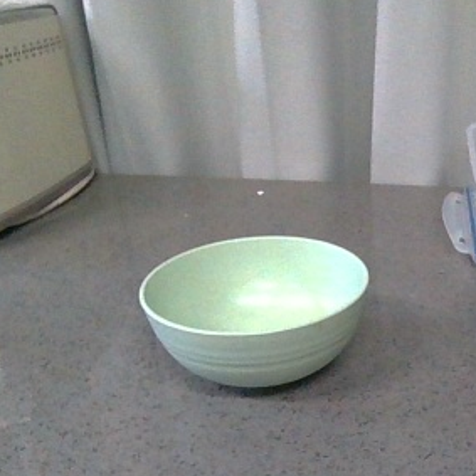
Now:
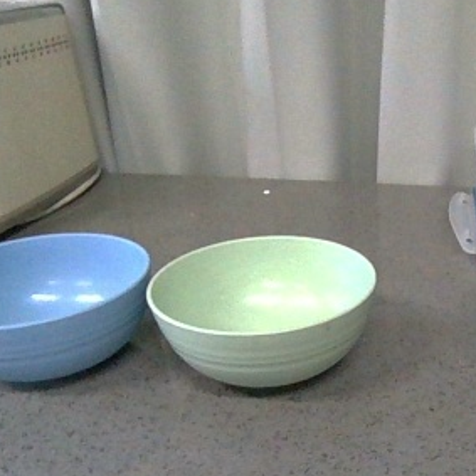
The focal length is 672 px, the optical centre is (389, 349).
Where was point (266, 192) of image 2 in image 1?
[260, 193]
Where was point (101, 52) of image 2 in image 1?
[94, 54]
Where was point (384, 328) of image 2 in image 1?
[377, 328]
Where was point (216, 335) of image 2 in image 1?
[208, 335]
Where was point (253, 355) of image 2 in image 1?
[245, 355]
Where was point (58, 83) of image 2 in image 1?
[51, 84]
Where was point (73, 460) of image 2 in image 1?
[66, 460]
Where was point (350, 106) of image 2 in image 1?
[344, 107]
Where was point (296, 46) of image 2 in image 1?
[290, 47]
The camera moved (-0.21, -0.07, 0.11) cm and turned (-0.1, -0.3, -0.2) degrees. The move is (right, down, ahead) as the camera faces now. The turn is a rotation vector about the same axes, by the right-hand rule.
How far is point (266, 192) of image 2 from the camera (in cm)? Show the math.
Match in image 1: (260, 193)
Lens distortion: small
Corrected for the turn = (260, 193) rotated by (0.1, 0.3, 0.2) degrees = (264, 191)
Disparity in x = 264 - 266 = -2 px, too small to triangulate
Depth by eye ≈ 70.7 cm
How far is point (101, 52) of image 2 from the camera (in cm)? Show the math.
Match in image 1: (94, 54)
Lens distortion: small
Corrected for the turn = (94, 54) rotated by (0.1, 0.3, 0.2) degrees = (99, 52)
Disparity in x = 99 - 101 = -2 px, too small to triangulate
Depth by eye ≈ 69.2 cm
